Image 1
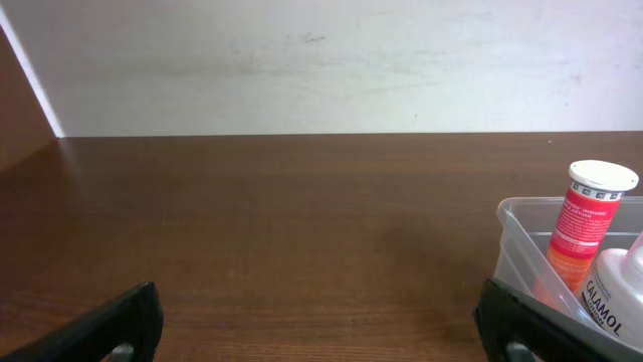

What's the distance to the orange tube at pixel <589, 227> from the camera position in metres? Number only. 0.216
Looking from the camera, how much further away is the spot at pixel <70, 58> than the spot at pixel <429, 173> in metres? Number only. 0.085
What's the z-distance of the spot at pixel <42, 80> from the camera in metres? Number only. 0.604
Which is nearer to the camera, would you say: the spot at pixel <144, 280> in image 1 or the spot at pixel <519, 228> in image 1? spot at pixel <519, 228> in image 1
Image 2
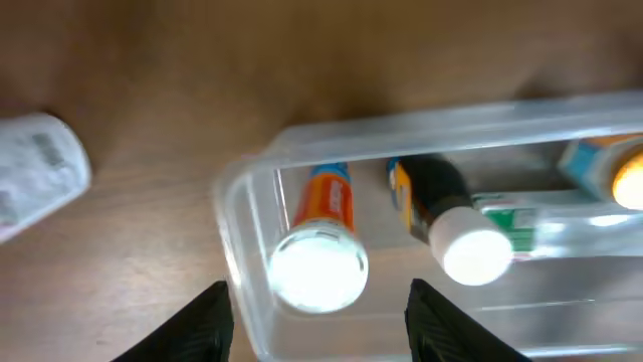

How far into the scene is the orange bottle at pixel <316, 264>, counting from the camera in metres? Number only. 0.113
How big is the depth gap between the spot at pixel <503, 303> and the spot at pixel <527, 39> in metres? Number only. 0.085
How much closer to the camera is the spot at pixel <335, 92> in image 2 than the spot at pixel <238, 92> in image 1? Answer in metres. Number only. 0.368
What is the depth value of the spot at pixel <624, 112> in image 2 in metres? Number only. 0.228
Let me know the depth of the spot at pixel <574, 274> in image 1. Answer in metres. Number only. 0.235
